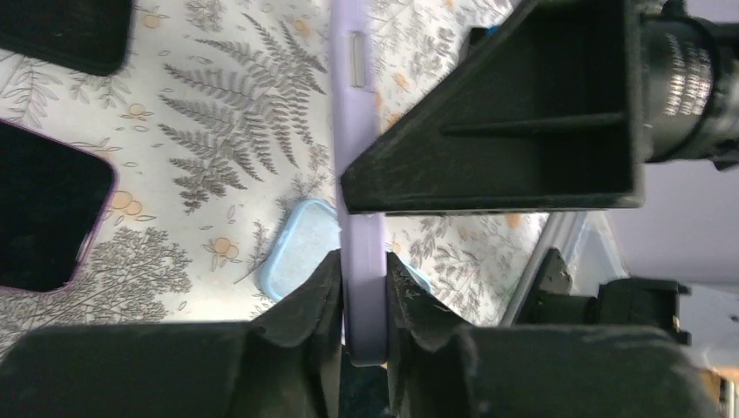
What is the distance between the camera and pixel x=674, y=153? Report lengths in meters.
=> 0.149
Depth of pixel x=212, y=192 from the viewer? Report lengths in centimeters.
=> 23.2
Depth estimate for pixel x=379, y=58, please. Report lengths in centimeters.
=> 34.2
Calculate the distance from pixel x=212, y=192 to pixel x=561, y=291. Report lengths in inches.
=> 18.3
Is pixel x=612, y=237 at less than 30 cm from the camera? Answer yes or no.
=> no
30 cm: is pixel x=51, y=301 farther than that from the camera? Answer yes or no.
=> no
